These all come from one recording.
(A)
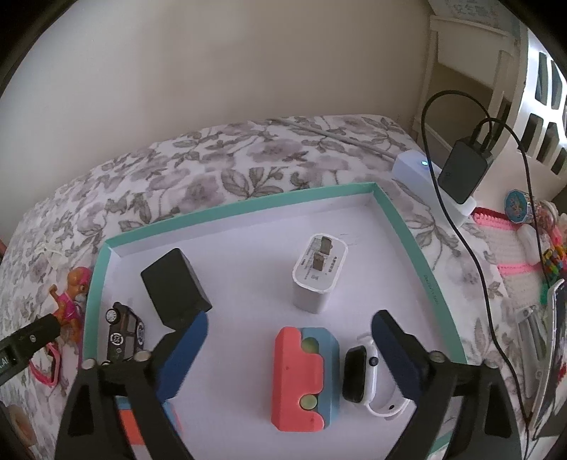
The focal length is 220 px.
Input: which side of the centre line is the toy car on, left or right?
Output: Left.
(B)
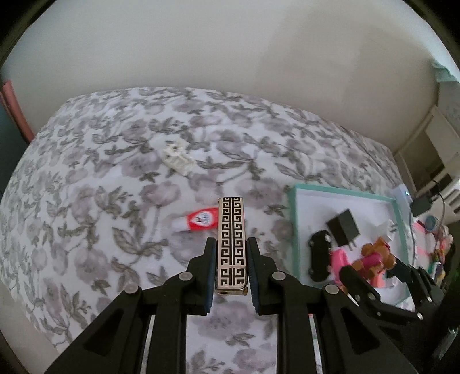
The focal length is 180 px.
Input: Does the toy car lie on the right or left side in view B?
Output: Right.
